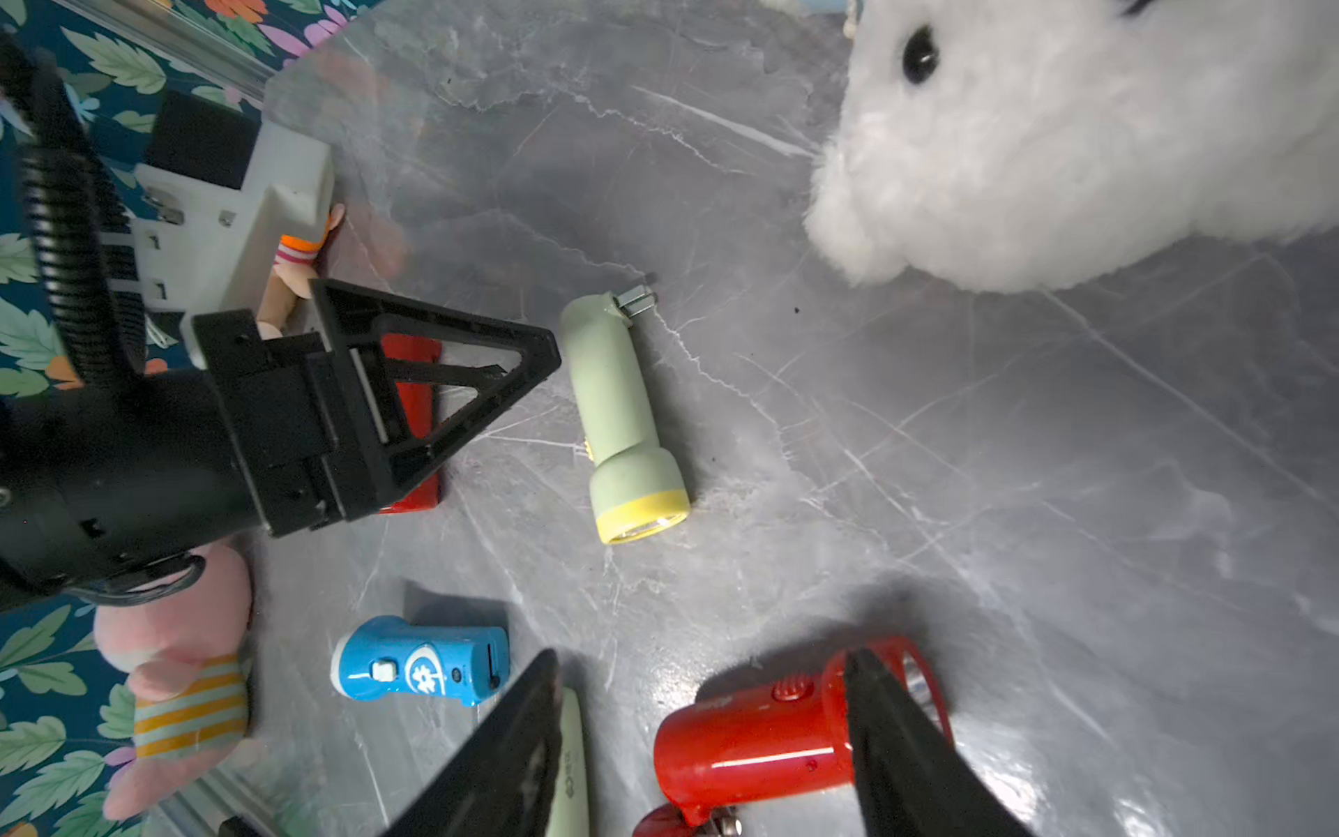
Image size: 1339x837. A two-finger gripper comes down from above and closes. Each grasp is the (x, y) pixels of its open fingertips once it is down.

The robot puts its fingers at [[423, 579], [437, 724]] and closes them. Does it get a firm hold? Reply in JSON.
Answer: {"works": true}

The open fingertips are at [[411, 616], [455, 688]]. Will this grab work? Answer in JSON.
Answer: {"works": false, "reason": "too_narrow"}

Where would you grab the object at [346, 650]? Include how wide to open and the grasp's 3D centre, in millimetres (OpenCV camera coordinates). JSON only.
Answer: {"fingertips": [[439, 603], [441, 698]], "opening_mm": 55, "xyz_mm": [-167, 150, 311]}

